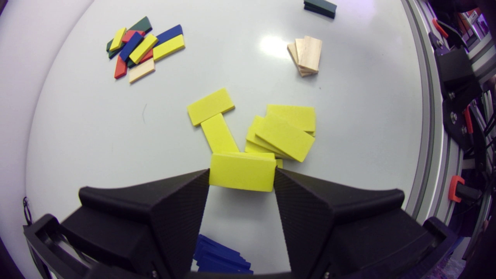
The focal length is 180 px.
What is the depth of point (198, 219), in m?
0.10
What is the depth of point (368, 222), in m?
0.05
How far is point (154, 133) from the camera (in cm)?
16.8
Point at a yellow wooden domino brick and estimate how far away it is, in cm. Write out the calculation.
Position in the image: (216, 131)
Opposite edges: (208, 142), (230, 132)
Size in the image = sqrt((230 - 208)^2 + (142 - 132)^2) = 24 px
Real size: about 2.1 cm
Depth = focal length * real size / size in the image = 180 * 2.1 / 24 = 15.8 cm
